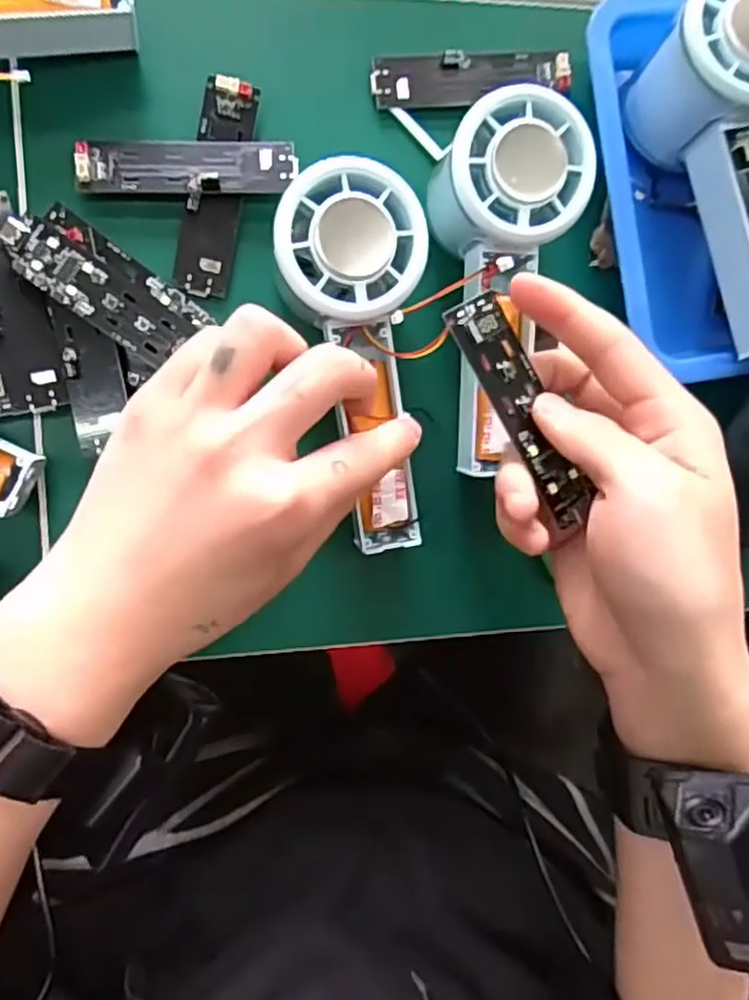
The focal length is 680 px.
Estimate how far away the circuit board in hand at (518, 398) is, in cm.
25.3
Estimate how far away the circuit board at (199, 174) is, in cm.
29.5
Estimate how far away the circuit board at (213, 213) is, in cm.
29.8
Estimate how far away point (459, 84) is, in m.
0.311
